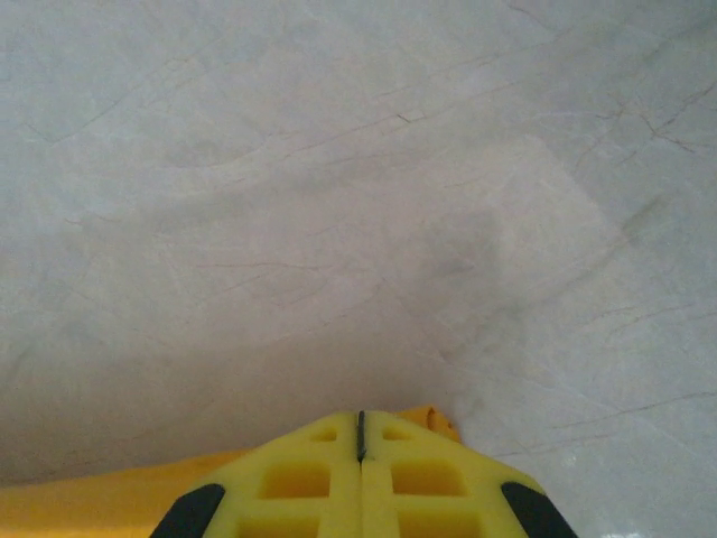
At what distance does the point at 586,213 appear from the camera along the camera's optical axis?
0.519ft

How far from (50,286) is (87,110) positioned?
0.09m

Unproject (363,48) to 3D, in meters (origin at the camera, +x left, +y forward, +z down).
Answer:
(-0.004, 0.172, -0.087)

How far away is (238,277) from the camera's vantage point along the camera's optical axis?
0.19m

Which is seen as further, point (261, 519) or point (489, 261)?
point (489, 261)

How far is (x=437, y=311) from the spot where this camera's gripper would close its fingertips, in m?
0.09

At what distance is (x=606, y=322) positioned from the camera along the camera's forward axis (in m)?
0.16

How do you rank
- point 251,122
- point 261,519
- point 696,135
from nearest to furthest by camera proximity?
point 261,519, point 696,135, point 251,122

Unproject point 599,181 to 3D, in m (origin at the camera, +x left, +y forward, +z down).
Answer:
(-0.088, 0.157, -0.032)

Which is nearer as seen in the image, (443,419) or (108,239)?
(443,419)

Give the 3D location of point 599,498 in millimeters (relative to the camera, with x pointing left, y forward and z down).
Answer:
(-92, 163, 85)

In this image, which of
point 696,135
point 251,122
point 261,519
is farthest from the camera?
point 251,122

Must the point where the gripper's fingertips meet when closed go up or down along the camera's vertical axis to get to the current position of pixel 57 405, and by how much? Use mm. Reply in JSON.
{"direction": "down", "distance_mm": 32}

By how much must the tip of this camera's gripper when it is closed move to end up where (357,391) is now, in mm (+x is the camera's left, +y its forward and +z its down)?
(0, 89, 15)

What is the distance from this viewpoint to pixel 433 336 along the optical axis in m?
0.17

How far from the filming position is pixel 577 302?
0.528ft

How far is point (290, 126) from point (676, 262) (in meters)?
0.15

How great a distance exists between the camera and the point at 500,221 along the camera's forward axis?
0.17 m

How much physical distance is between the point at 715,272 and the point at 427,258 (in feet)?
0.32

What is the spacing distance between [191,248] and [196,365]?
0.174 feet

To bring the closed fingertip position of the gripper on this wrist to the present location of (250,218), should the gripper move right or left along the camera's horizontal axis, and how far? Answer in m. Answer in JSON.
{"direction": "left", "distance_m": 0.045}

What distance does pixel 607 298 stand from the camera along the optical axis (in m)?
0.16

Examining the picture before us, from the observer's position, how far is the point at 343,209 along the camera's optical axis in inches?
7.01

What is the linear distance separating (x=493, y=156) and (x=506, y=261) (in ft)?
0.13

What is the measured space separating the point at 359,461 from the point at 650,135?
153 millimetres

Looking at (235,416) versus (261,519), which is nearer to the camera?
(261,519)

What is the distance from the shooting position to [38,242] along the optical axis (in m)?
0.21
